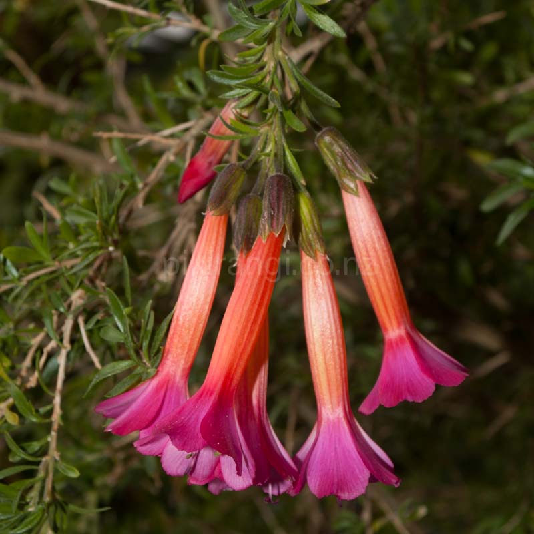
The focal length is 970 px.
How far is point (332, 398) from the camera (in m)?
0.284
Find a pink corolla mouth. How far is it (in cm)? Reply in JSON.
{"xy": [201, 430], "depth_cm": 25.5}
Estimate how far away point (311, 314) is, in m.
0.281
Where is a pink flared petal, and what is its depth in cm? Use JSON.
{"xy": [336, 463], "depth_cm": 27.3}
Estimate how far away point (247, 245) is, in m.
0.280
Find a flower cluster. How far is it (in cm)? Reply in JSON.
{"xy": [240, 349], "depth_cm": 27.1}
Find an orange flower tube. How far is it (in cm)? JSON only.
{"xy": [336, 418], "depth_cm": 28.2}
